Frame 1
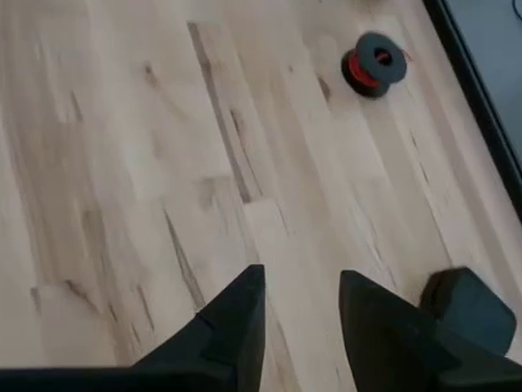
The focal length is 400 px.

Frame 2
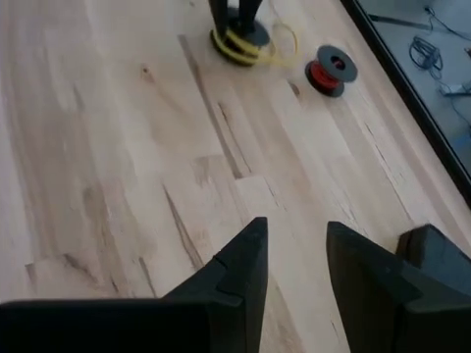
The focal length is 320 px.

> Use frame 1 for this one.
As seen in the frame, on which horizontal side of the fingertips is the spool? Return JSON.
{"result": "right"}
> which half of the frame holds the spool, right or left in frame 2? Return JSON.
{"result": "right"}
